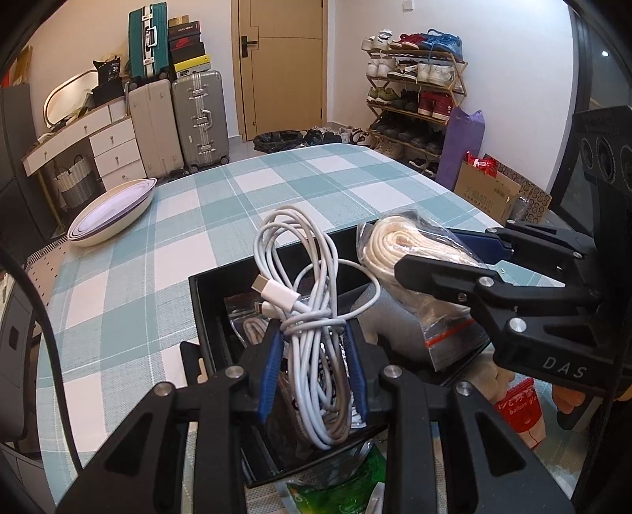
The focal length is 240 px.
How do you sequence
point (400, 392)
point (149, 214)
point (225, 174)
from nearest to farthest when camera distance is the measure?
point (400, 392)
point (149, 214)
point (225, 174)

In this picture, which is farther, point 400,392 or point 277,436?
point 277,436

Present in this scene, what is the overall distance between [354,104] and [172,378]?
2.403m

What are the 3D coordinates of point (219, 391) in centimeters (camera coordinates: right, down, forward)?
(-3.1, 4.2, 6.7)

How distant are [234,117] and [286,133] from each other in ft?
3.531

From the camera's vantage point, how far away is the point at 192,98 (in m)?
1.172

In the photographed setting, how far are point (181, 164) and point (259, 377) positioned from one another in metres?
1.828

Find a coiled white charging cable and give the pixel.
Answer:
(311, 300)

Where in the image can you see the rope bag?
(395,245)

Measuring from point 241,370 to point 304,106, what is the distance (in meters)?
2.597

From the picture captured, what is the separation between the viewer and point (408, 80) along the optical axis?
1.064 meters

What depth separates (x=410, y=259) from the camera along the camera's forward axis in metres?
0.116

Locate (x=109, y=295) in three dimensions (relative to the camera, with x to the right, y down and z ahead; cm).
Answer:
(-24.0, 3.8, 20.6)

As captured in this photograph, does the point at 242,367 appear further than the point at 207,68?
No

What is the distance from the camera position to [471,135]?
97.9cm

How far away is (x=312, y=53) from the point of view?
1714mm

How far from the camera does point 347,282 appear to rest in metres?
0.189

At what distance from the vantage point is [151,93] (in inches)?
39.27

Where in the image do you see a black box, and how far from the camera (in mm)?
[205, 288], 138 mm

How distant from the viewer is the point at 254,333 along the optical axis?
162 millimetres
